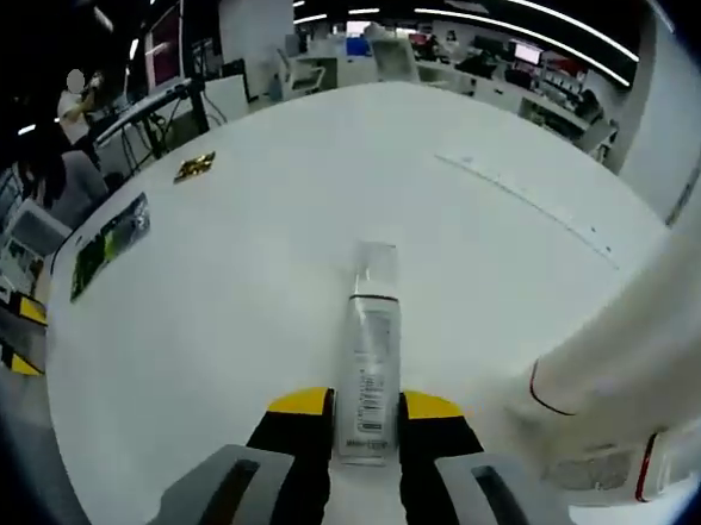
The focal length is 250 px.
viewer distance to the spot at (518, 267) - 0.18 metres
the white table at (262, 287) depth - 0.17 metres
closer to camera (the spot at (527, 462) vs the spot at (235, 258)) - the spot at (527, 462)
